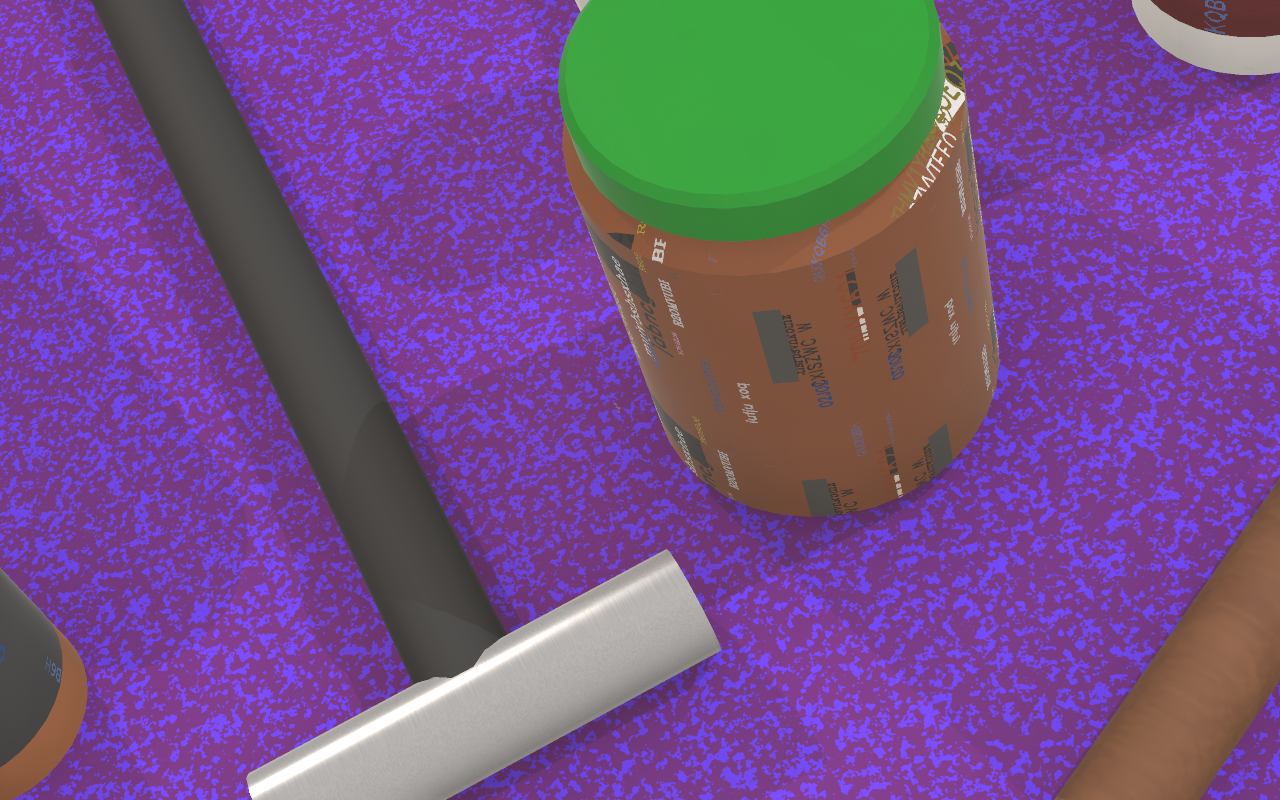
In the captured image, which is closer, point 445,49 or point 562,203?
point 562,203

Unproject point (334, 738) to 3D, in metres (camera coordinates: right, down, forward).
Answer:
(-0.070, 0.077, 0.499)

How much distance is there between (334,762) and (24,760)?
88mm

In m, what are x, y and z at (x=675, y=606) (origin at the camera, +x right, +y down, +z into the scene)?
(0.008, 0.047, 0.499)

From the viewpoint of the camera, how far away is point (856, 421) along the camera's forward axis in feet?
1.615

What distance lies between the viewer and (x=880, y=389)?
0.485 meters

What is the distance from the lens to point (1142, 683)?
0.470 meters

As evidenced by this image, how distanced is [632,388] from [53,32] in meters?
0.244

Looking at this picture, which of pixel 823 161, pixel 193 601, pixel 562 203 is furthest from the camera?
pixel 562 203

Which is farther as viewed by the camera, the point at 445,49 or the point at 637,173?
the point at 445,49

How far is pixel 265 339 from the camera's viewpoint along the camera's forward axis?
22.43 inches

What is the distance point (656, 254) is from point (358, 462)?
0.123 metres

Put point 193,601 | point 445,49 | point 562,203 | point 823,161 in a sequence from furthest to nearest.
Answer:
point 445,49 > point 562,203 > point 193,601 > point 823,161

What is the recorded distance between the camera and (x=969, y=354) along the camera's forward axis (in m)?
0.505

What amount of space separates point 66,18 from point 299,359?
190 mm

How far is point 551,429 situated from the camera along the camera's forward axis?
0.563m

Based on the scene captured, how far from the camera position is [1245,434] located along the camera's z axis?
52.1 centimetres

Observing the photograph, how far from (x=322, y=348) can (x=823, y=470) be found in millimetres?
138

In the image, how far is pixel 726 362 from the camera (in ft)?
1.556

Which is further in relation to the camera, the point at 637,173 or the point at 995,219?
the point at 995,219

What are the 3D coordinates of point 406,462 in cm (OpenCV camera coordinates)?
(-5.8, 1.5, 54.2)

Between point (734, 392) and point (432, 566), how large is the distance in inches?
3.48

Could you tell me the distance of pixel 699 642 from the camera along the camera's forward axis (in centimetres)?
50.2
